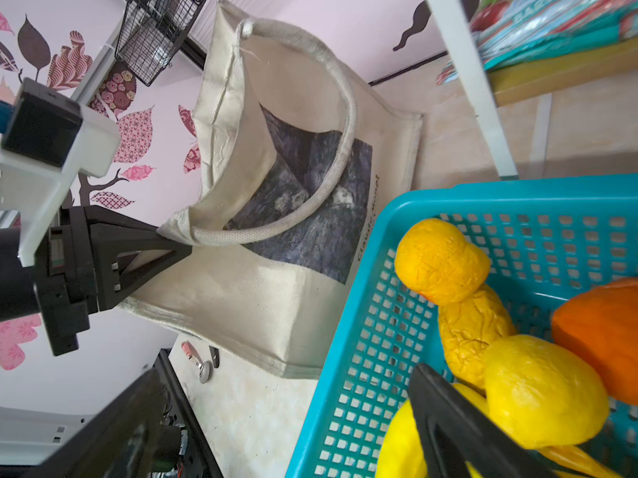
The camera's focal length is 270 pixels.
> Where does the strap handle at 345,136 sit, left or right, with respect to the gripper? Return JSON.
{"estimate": "right"}
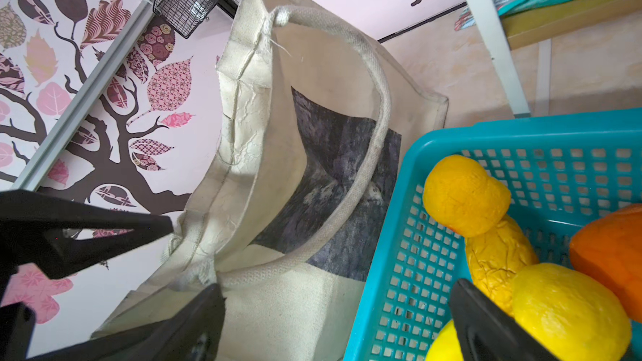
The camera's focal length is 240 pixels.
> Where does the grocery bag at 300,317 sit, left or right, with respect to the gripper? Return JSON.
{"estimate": "left"}
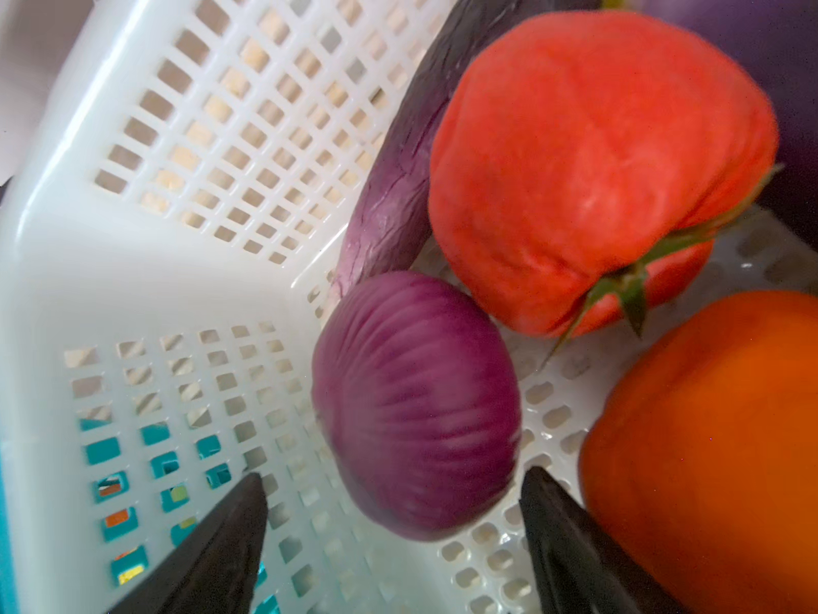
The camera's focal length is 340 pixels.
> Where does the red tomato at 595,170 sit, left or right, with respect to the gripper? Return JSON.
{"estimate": "right"}
